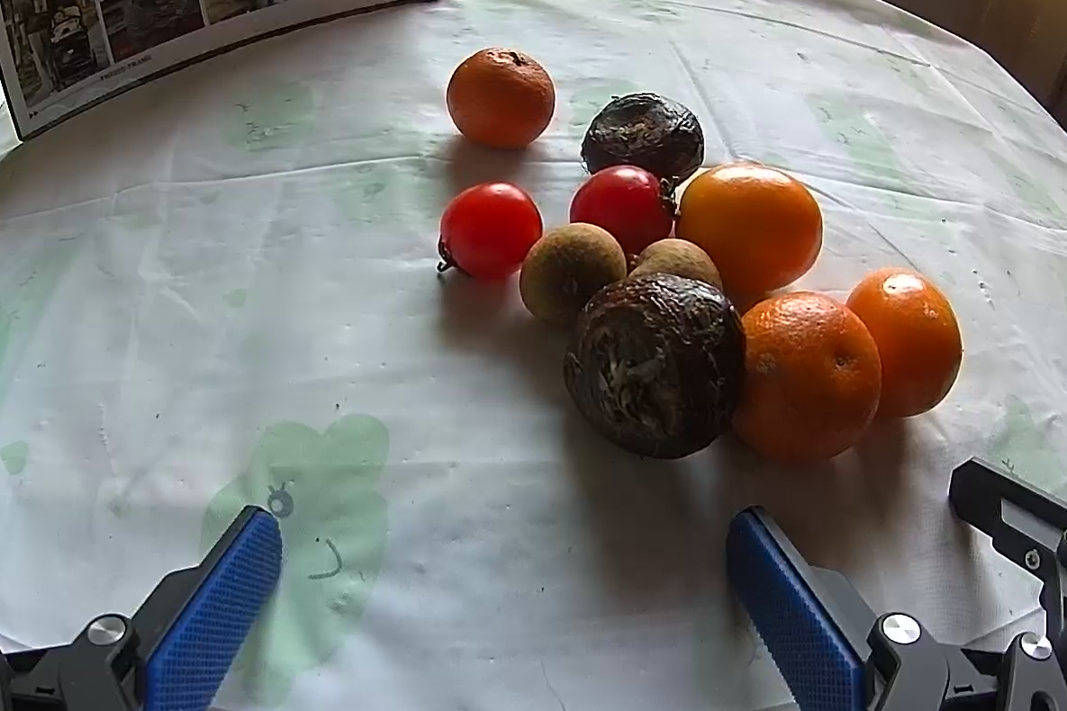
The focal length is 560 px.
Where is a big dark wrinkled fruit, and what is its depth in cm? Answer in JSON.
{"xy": [657, 344], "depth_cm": 10.4}
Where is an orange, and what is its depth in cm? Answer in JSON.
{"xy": [908, 316], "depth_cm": 10.9}
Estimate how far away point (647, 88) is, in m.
0.222
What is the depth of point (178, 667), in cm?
6.5
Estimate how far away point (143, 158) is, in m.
0.202
